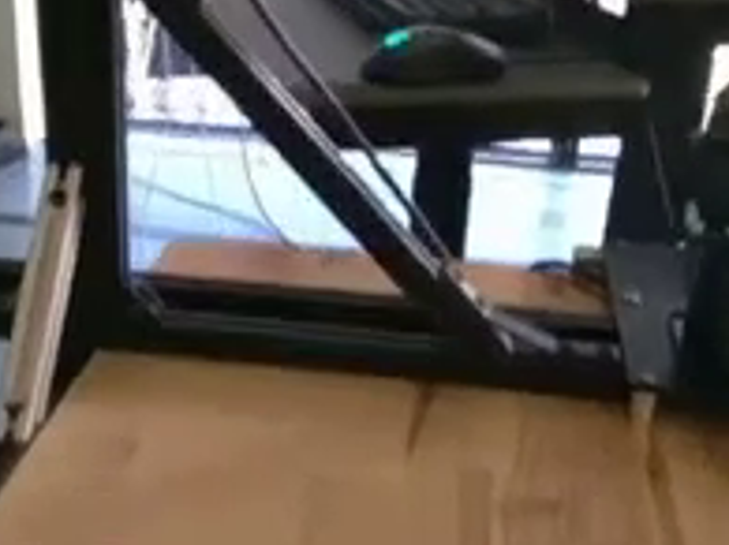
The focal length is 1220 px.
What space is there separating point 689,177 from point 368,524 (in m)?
0.253

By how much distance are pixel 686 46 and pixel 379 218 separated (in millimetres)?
584

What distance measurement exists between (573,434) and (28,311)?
0.963 ft

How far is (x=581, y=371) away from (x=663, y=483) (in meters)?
0.094

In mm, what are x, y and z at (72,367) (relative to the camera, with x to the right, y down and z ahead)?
(-165, 54, 675)

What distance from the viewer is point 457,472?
1.961 ft

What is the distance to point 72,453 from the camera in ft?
1.935

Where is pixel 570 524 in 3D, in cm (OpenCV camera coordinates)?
(9.5, 11.8, 55.8)

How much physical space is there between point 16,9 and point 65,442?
3180mm

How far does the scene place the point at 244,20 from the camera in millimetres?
1173

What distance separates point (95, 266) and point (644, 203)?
24.76 inches

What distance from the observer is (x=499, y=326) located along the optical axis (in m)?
0.679

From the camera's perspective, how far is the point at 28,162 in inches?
141.88

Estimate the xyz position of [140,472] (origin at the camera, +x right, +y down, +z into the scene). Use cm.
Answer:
(-11.0, 9.8, 57.9)

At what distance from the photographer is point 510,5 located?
1192mm

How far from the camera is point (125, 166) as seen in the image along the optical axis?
0.661m

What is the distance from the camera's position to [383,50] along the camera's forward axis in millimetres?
1058

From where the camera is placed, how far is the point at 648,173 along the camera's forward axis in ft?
3.751
